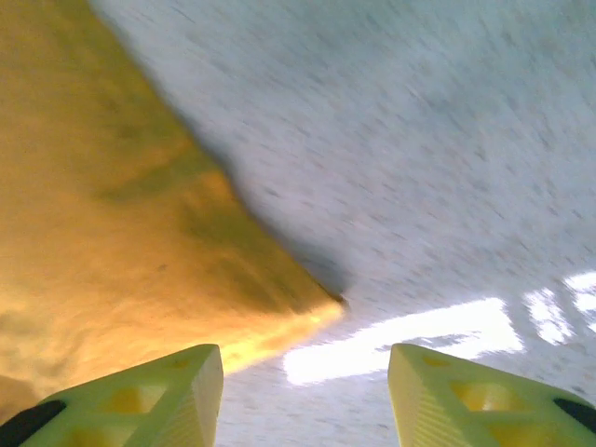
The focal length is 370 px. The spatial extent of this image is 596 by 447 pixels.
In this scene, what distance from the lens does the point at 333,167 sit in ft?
0.570

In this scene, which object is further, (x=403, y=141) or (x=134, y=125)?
(x=134, y=125)

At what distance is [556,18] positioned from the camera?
5.17 inches

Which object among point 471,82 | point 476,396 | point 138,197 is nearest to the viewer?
point 476,396

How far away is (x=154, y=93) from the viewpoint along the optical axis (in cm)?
19.7

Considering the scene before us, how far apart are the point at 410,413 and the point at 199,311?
0.163 meters

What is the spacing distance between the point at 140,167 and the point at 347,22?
0.450 feet

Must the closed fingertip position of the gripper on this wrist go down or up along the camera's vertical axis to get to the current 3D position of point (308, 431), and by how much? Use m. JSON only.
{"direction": "down", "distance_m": 0.090}

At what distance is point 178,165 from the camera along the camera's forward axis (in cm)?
20.2

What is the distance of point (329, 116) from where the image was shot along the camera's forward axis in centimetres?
16.8

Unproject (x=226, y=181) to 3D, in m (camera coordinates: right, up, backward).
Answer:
(-0.039, 0.025, -0.195)

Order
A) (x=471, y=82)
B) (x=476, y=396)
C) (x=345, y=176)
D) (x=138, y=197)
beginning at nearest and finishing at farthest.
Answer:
(x=476, y=396) < (x=471, y=82) < (x=345, y=176) < (x=138, y=197)

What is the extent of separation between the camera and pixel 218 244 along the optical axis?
0.674ft

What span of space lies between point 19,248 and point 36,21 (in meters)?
0.148

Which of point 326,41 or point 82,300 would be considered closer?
point 326,41

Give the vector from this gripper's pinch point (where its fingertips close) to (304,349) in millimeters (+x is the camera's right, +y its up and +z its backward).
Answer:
(1, -35, -114)

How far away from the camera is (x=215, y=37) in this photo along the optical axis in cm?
17.7

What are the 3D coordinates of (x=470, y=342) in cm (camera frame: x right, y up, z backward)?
(8.2, -5.5, -17.3)

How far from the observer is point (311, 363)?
0.681ft

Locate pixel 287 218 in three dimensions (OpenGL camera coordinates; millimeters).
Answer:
(-6, 5, -189)

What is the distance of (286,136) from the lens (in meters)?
0.178

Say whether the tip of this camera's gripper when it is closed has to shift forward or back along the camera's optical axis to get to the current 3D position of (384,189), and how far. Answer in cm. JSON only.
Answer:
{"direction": "forward", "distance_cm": 7.5}

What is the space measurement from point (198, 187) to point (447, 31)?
14.0cm

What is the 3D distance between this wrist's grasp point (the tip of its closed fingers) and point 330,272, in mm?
97

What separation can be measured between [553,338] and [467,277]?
1.77 inches

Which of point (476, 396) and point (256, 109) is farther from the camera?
point (256, 109)

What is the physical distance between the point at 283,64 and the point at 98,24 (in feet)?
0.367
